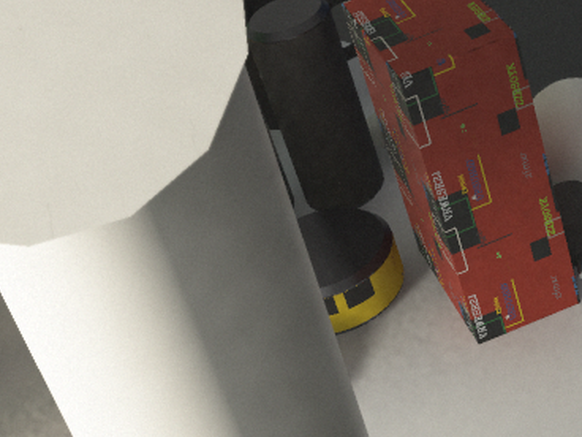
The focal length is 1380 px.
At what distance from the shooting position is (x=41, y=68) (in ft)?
0.81

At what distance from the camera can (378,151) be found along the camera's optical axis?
3.056 ft

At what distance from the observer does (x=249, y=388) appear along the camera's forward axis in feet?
1.03

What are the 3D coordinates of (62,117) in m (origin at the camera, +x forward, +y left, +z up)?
(0.251, 0.042, 0.018)

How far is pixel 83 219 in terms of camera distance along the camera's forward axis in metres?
0.26

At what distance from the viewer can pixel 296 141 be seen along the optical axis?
85.6 cm

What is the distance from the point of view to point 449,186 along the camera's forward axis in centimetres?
68.7

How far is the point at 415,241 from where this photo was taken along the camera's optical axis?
0.84 metres

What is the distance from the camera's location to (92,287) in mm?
291

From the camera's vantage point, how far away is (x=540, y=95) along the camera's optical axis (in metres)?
0.81
